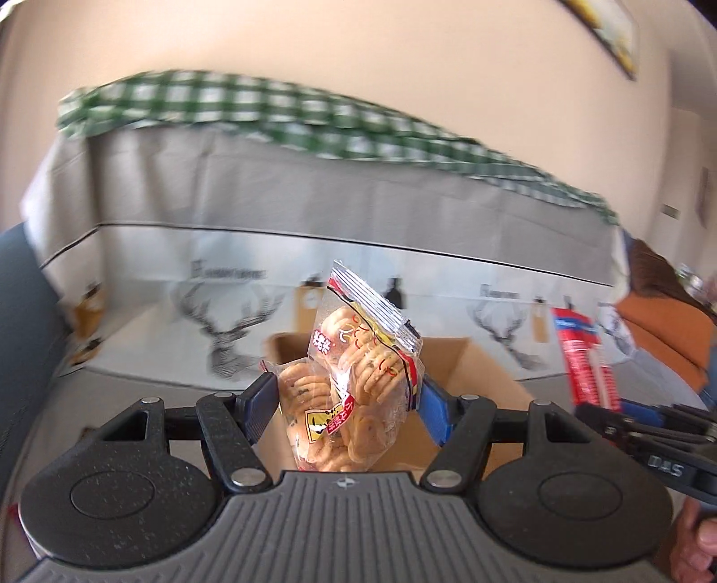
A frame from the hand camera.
Q: If you measured straight from the surface at (x=360, y=367) to the surface at (x=628, y=244) with a ruler, what would you get?
A: 1556 millimeters
Q: Depth estimate for the surface at (x=213, y=135), please.
A: 476 millimeters
Q: What is the depth value of the surface at (x=628, y=244)?
A: 1051 millimeters
Q: How far from the surface at (x=342, y=352) is the surface at (x=235, y=342)?
A: 445 millimeters
Q: Find the real distance, not the image one, between the surface at (x=563, y=131) and the surface at (x=222, y=332).
A: 1199 millimeters
Q: how about the surface at (x=235, y=342), is it farther than 690 millimeters from the camera
(Y/N)
A: N
